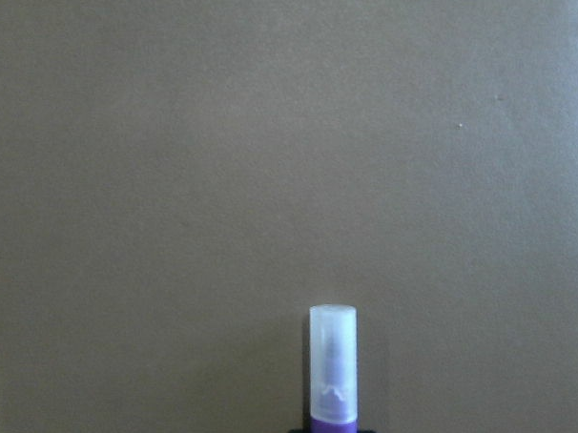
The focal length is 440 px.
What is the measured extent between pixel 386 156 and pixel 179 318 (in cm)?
9.4

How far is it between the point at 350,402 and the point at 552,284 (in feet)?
0.32

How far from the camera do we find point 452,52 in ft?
0.56

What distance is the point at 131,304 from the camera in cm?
14.8

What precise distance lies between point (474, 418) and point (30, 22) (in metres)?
0.21

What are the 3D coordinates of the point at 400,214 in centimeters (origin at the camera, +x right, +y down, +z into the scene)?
(4.2, -0.1, 16.4)

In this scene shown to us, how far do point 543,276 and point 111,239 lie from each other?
0.16 m

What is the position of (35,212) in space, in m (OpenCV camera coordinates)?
(-0.083, -0.001, 0.145)

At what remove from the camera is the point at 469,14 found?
0.570 ft

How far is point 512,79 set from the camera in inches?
6.89

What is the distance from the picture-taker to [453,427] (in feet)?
0.53

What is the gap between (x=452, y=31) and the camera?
0.17 metres

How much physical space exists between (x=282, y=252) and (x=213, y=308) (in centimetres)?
3.1

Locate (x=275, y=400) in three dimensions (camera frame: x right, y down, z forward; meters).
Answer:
(-0.005, 0.064, 0.153)

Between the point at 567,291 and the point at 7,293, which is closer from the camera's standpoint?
the point at 7,293

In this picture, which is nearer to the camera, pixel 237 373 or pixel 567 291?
pixel 237 373

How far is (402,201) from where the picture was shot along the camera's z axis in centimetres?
16.5

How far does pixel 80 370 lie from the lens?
14.5 cm

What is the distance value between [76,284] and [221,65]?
0.09 m

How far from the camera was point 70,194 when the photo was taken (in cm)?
14.7
